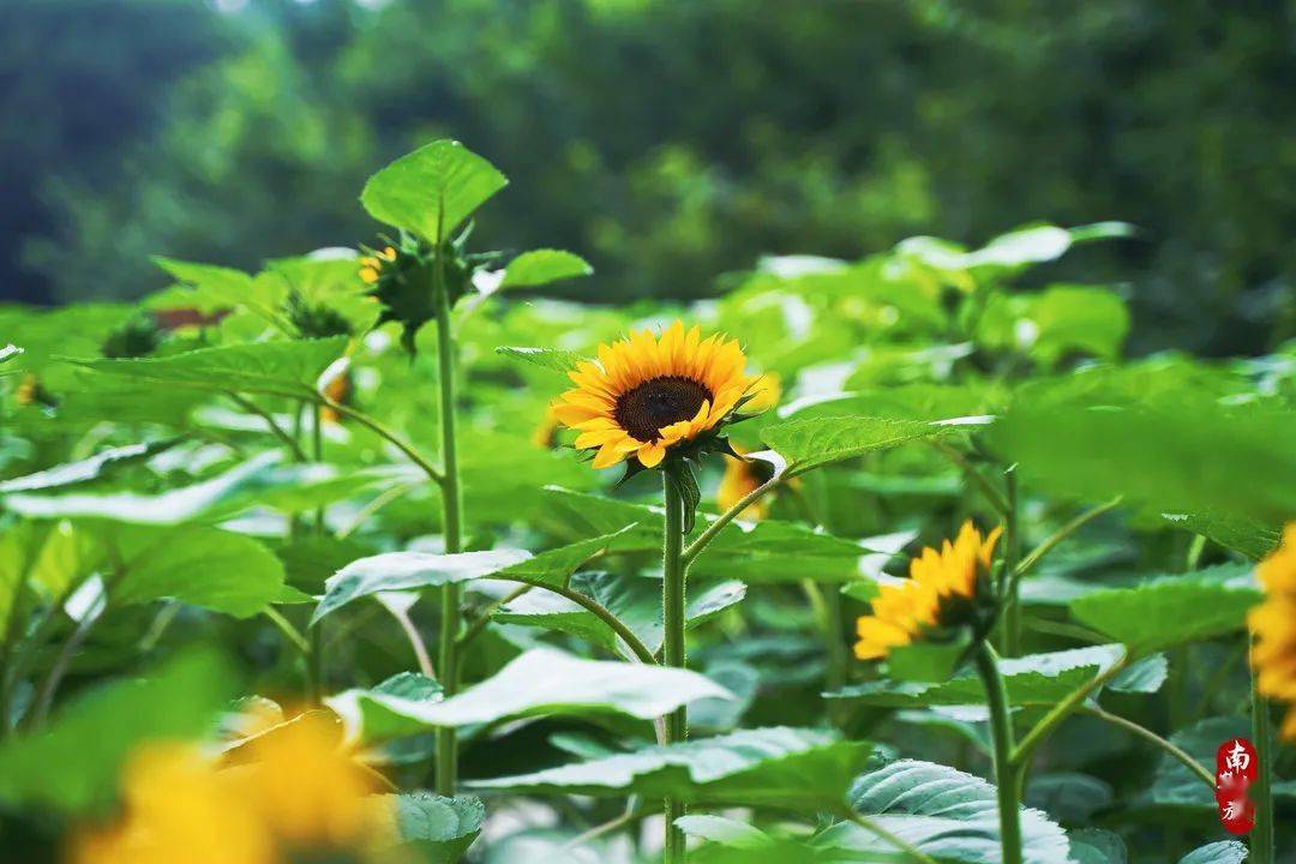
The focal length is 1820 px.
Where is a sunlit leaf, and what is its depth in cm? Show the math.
Pixel: (534, 696)
Endpoints: (333, 707), (717, 684)
Size in pixels = √((717 − 333)² + (707 − 684)²) = 385 px
Actual size ≈ 21.0 cm
Depth = focal length × actual size / size in pixels = 1820 × 21.0 / 385 = 99.3 cm
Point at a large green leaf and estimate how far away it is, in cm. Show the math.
Pixel: (717, 769)
Endpoints: (475, 785), (869, 759)
Size in pixels = √((869 − 475)² + (785 − 759)²) = 395 px
Actual size ≈ 22.5 cm
Depth = focal length × actual size / size in pixels = 1820 × 22.5 / 395 = 103.7 cm
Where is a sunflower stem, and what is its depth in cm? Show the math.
Pixel: (448, 511)
Endpoints: (442, 207), (453, 792)
Size in pixels = √((453 − 442)² + (792 − 207)²) = 585 px
Actual size ≈ 46.7 cm
Depth = focal length × actual size / size in pixels = 1820 × 46.7 / 585 = 145.3 cm
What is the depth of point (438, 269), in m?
1.43
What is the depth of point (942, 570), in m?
1.10
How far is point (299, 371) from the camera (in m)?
1.38
